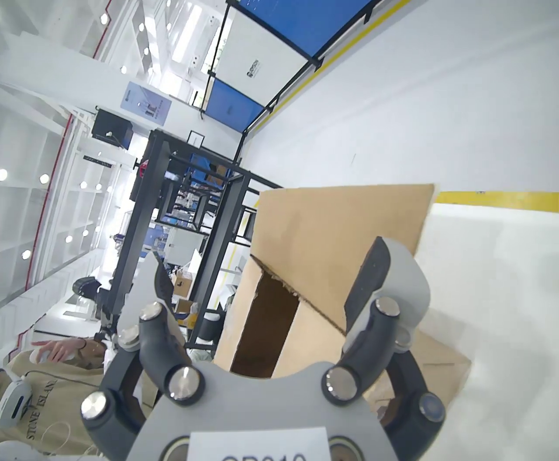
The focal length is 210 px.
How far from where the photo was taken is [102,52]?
3168mm

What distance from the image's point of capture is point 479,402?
182 millimetres

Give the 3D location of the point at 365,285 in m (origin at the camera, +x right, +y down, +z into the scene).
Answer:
(0.038, 0.026, 0.086)

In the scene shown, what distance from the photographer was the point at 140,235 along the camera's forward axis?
837mm

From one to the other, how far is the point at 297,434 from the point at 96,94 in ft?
13.881

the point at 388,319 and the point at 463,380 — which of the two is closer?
the point at 388,319

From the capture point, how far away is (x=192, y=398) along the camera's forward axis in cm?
5.0

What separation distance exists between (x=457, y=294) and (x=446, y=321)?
0.114 feet

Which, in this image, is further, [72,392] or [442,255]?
[72,392]

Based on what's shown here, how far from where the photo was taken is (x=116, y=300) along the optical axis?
0.725 metres

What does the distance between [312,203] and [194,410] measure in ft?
0.704

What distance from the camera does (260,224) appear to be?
391mm

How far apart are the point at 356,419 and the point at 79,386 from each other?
1.126 meters

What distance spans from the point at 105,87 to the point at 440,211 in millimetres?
4171

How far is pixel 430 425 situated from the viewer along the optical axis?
0.054 metres

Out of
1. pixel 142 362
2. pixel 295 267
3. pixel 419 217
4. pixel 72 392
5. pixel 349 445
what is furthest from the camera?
pixel 72 392

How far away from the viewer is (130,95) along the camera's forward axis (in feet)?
9.802

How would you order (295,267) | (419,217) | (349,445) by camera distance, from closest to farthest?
(349,445)
(419,217)
(295,267)

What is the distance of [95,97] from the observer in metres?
2.858

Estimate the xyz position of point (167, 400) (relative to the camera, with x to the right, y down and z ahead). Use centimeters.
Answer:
(-2.7, 4.5, 5.1)

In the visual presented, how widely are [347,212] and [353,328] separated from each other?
128 mm

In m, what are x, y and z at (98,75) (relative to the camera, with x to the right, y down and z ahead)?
(-2.475, -2.106, 2.799)

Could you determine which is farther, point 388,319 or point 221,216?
point 221,216
